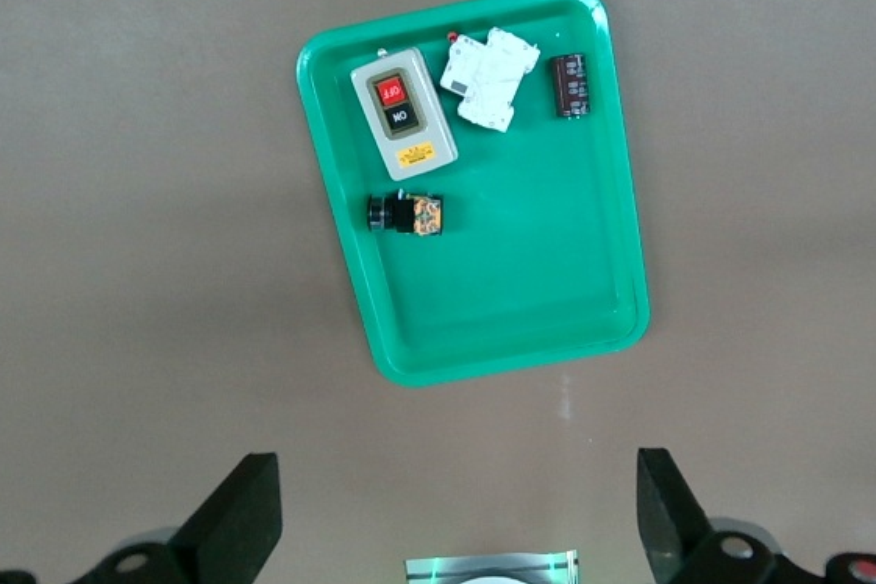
(1) Tell me if the green tray @ (531, 280) would slide into a 0.1 meters opening without touching the sides.
Solution: No.
(2) what is distance of the green tray @ (531, 280) to the camera
Tell me briefly.
Solution: 0.576 meters or so.
